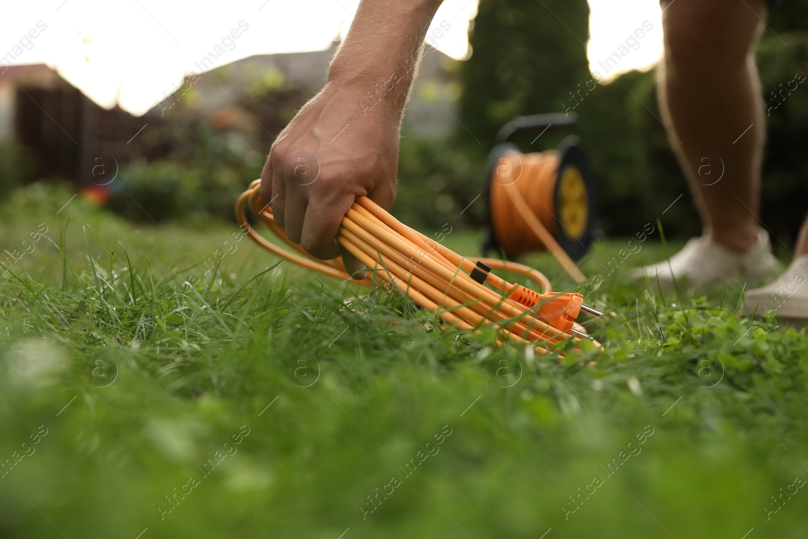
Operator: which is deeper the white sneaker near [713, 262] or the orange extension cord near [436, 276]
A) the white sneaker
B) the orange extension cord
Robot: A
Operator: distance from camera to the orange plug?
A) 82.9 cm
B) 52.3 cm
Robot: A
